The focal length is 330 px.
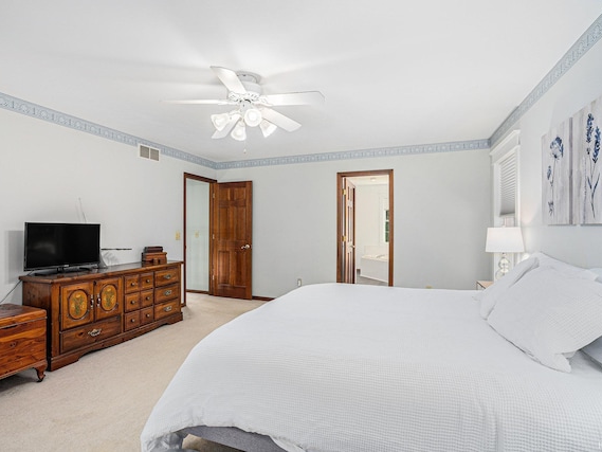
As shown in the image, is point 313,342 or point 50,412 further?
point 50,412

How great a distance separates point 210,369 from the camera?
1.52 meters

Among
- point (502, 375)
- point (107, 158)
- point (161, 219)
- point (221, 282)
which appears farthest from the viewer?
point (221, 282)

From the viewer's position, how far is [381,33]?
2.05m

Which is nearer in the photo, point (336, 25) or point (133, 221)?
point (336, 25)

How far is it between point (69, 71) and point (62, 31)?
1.94 feet

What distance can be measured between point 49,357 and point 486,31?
4106 mm

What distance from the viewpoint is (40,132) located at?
3.13m

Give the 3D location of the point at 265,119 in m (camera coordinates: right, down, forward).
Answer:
(-0.33, -0.96, 2.95)

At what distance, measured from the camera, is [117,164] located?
3.98 meters

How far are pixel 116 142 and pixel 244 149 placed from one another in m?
1.72

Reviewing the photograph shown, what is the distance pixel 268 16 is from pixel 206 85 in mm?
1026

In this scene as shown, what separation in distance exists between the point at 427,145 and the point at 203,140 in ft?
10.4

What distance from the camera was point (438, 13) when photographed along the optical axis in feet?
6.11

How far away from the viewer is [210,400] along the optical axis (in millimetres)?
1469

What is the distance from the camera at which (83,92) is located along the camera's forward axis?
111 inches

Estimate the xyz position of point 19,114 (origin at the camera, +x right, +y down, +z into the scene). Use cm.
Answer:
(-263, -104, 295)

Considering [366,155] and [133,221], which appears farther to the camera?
[366,155]

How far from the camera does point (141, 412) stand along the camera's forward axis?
218 centimetres

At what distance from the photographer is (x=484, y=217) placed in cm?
463

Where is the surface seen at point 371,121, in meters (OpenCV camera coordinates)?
(0.79, -1.18, 3.76)

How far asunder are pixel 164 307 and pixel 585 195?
4.12 meters

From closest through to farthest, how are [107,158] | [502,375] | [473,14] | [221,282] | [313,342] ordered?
[502,375]
[313,342]
[473,14]
[107,158]
[221,282]
